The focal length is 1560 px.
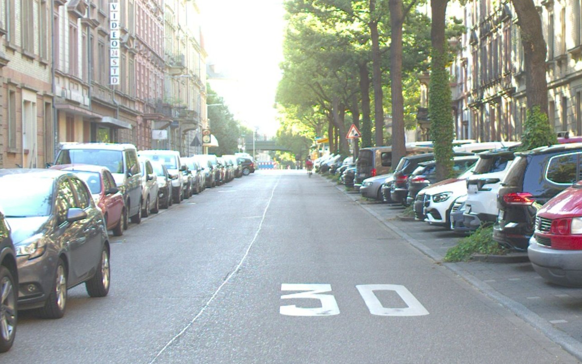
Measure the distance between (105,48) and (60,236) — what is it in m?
58.9

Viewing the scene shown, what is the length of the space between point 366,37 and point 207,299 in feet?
166

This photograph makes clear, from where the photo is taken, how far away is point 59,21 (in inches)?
2334

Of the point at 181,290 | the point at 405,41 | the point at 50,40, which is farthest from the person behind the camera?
the point at 405,41

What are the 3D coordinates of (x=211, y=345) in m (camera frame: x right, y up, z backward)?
(-0.67, -1.38, -13.27)

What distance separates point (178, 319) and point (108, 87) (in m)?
59.2

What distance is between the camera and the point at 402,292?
18.2 meters

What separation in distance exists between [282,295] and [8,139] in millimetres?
31789

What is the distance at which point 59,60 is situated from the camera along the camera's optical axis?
58530 millimetres

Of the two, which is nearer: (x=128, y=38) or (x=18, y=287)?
(x=18, y=287)

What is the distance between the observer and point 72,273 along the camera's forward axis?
15508 mm

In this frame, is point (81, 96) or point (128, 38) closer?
point (81, 96)

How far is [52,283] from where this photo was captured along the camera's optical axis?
49.3 feet

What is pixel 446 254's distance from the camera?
25.1 m

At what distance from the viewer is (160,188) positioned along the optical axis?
138 feet

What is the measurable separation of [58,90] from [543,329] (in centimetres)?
4576

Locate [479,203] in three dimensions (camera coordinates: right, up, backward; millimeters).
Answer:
(3109, -350, -25583)

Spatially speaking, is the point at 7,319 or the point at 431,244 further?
the point at 431,244

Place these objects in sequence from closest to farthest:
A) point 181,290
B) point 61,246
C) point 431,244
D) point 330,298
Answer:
point 61,246, point 330,298, point 181,290, point 431,244

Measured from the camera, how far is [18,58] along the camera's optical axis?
49.1m

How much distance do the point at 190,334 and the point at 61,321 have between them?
1.92m

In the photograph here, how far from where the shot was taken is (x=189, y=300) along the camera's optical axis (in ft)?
57.4

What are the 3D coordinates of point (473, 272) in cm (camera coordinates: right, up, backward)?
(247, -123, -2109)
